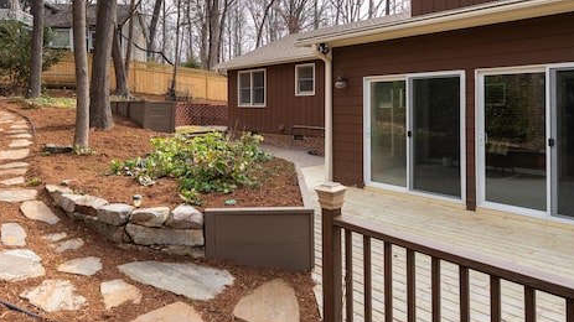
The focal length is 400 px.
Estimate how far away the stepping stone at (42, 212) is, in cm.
356.2
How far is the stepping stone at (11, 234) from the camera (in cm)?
310.4
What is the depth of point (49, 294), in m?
2.366
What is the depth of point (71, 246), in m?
3.094
